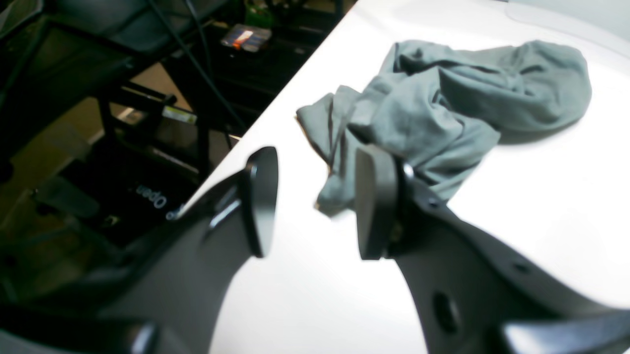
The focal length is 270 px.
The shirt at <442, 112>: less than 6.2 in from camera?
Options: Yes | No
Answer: No
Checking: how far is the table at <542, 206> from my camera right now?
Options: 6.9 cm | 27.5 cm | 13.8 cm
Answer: 27.5 cm
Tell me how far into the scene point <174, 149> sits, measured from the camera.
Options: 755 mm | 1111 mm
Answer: 755 mm
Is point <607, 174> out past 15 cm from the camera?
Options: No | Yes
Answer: Yes
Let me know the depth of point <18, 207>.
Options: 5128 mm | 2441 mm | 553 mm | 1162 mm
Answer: 1162 mm
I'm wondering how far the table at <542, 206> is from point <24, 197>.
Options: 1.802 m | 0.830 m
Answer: 1.802 m
